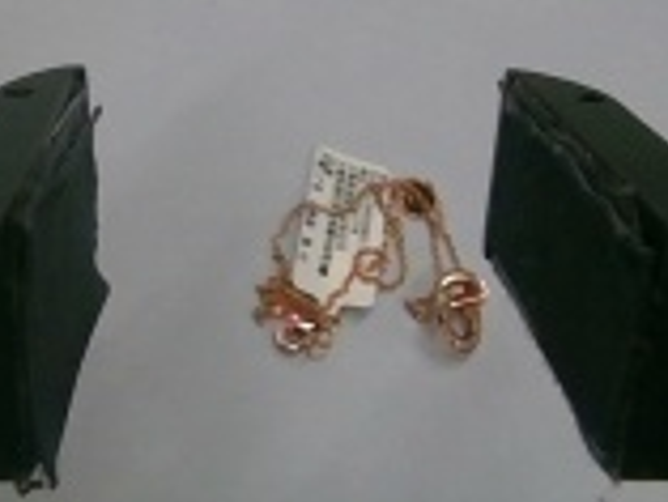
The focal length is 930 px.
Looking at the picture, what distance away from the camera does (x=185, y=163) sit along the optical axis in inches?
6.45

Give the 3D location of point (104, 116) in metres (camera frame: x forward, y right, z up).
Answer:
(0.162, -0.042, 0.024)

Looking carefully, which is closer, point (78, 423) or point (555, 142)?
point (555, 142)

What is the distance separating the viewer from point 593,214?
9.0 centimetres

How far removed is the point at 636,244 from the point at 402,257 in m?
0.089

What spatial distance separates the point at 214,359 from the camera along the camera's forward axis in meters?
0.152

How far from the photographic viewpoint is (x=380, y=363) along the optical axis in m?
0.162

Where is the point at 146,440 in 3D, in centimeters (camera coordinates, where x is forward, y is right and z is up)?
(14.4, -2.9, -2.9)

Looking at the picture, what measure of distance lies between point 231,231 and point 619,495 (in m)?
0.080

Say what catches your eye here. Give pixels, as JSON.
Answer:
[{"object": "thin rose-gold chain", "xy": [368, 265]}]

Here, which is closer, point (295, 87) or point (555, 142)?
point (555, 142)

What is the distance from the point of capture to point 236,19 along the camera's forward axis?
180 mm

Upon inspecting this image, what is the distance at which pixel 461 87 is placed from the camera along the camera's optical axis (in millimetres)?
193

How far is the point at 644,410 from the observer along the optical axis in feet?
0.283

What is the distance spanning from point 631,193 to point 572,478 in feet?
0.304

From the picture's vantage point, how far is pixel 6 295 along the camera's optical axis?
0.247 ft

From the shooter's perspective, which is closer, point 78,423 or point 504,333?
point 78,423

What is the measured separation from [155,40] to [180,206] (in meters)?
0.035
